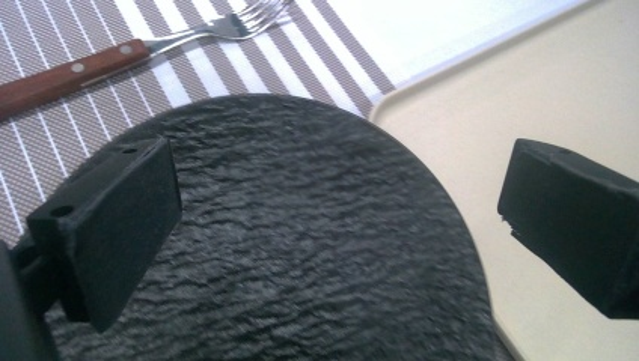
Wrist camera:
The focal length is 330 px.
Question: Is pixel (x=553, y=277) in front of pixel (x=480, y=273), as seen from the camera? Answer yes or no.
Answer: No

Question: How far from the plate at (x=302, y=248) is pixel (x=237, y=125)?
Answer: Just about 72 millimetres.

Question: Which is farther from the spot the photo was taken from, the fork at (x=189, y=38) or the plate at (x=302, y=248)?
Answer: Looks like the fork.

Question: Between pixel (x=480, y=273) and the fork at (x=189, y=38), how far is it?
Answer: Roughly 218 millimetres in a straight line.

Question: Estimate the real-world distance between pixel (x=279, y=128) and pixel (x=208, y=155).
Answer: approx 39 millimetres

